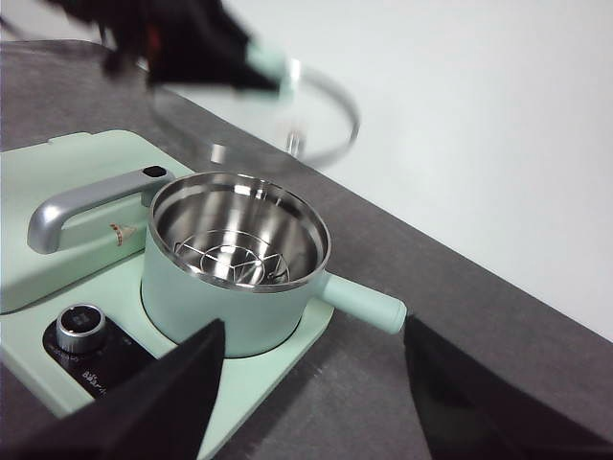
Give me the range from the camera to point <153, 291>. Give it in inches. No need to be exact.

around 14 in

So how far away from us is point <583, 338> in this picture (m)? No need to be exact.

around 0.65 m

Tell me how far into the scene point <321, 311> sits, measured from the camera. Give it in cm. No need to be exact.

around 44 cm

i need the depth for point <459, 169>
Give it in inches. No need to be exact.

around 27 in

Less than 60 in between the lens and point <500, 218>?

yes

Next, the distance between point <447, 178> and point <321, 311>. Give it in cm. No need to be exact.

around 37 cm

